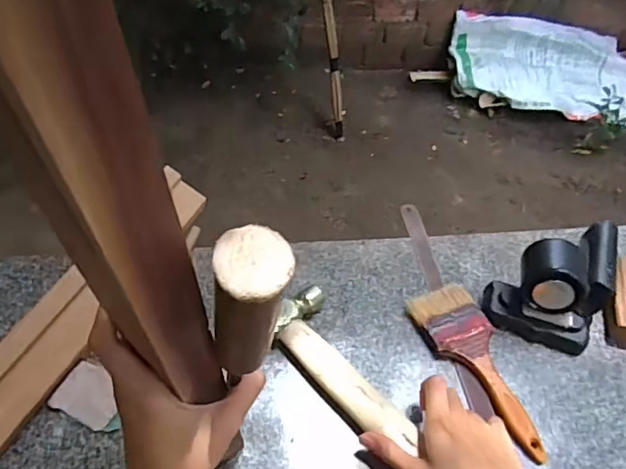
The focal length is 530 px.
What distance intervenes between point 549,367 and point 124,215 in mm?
505

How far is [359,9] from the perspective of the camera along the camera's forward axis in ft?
7.281

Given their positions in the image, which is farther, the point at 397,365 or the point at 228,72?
the point at 228,72

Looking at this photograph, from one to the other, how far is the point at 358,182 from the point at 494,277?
4.702 ft

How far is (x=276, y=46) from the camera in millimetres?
2313

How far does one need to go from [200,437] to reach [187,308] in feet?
0.380

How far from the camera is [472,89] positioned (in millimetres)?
2332

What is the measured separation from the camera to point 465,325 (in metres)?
0.565

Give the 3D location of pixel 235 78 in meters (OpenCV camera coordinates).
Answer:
(-0.344, -0.688, 2.335)

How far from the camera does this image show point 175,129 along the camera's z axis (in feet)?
7.209

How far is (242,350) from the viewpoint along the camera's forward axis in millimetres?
281

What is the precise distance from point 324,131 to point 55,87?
7.249 feet

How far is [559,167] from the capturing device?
6.985 feet

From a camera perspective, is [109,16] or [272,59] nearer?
[109,16]

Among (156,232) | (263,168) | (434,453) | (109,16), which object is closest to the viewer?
(109,16)

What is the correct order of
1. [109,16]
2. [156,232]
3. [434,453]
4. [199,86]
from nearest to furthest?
[109,16] → [156,232] → [434,453] → [199,86]

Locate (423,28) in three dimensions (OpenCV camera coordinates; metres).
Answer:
(0.470, -0.882, 2.316)

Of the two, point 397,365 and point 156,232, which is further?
point 397,365

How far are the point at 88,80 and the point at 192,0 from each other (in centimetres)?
196.9

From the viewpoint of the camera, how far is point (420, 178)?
2105mm

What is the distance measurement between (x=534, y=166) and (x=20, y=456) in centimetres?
205.5

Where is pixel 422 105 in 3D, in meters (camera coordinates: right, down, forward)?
(0.471, -0.557, 2.335)

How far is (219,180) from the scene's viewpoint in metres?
2.050
